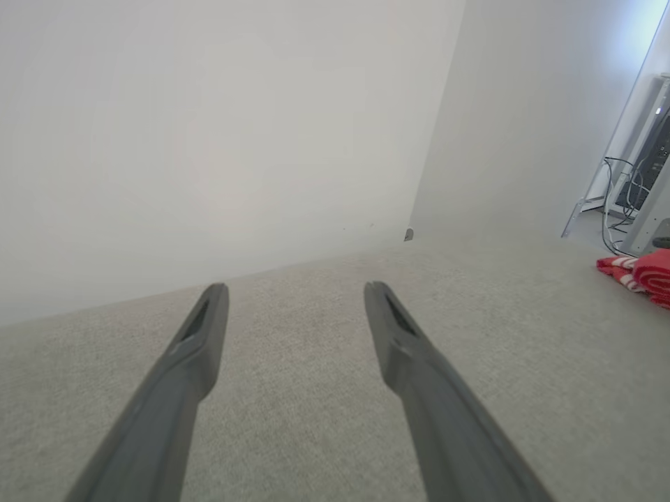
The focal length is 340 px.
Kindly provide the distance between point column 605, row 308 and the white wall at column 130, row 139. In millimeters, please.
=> 525mm
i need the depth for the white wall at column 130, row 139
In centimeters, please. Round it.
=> 35cm
